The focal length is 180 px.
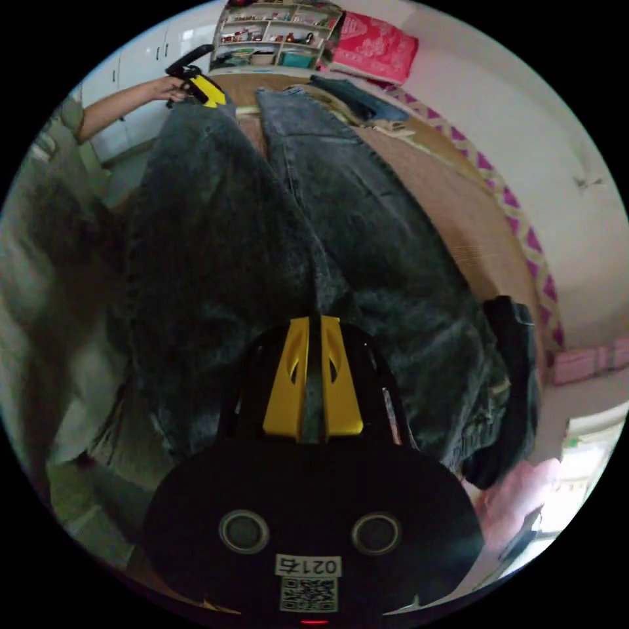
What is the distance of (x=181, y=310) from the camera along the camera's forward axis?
0.144 meters

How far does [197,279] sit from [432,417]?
12.19 inches

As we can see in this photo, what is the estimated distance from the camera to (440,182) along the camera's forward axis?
1.333 ft

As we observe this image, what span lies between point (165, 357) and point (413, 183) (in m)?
0.540

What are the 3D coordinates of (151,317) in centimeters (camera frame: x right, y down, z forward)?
(-15.6, -0.2, 13.6)

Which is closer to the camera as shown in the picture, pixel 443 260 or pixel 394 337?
pixel 394 337

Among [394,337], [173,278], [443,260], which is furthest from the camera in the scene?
[443,260]

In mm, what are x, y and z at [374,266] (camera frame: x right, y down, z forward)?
(75, -68, 226)

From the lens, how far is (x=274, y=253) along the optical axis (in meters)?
0.172

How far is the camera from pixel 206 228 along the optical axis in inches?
6.47

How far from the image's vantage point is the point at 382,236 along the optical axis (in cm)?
24.5

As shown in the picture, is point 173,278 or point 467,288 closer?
point 173,278

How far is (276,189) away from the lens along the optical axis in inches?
7.28

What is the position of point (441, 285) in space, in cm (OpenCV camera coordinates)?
(20.1, -5.4, 25.3)

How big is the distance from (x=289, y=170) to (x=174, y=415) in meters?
0.337

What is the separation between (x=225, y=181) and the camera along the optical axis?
0.589ft

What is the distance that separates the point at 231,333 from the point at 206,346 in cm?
2.6

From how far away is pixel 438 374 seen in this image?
0.677 feet

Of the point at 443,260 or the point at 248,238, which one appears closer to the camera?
the point at 248,238

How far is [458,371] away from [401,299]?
13.5cm

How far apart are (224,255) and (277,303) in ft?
0.237

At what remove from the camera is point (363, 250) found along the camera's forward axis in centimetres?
22.8

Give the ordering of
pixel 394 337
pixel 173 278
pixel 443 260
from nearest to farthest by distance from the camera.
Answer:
pixel 173 278 < pixel 394 337 < pixel 443 260
